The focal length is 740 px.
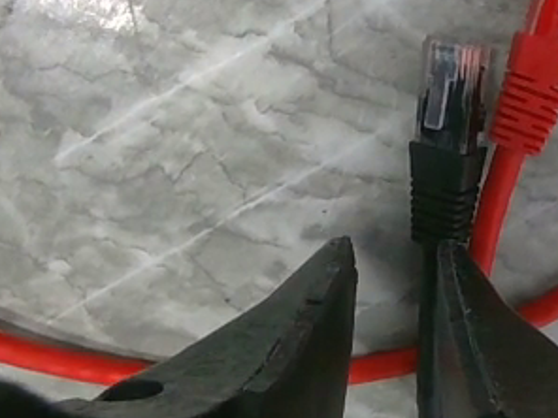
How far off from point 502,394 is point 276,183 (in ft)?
0.297

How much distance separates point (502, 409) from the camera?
0.220ft

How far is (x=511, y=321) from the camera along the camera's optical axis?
0.097 m

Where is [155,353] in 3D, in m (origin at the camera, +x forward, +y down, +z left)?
(0.178, 0.032, 0.027)

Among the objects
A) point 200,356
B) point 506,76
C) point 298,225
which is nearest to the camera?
point 200,356

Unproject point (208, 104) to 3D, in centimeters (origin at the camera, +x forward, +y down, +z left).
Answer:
(15.1, -2.1, 1.4)

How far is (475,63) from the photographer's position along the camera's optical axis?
13.6 centimetres

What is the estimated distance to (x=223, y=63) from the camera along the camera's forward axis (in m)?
0.147

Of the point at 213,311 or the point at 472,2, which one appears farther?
the point at 213,311

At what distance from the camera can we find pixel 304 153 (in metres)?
0.154

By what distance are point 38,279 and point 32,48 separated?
5.1cm

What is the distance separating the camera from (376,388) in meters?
0.179

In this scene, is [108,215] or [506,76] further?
[108,215]

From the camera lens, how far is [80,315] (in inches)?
6.86

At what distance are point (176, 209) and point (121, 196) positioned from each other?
1.1 cm

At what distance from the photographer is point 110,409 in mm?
71

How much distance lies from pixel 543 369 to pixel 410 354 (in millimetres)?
92

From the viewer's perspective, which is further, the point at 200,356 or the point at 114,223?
the point at 114,223

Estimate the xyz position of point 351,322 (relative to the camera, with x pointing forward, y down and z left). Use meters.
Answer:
(0.152, 0.023, -0.015)

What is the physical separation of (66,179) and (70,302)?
29 mm

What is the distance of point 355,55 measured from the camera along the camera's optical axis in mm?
144

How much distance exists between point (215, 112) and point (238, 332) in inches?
2.48

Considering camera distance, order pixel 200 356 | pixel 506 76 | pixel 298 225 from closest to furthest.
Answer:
pixel 200 356, pixel 506 76, pixel 298 225
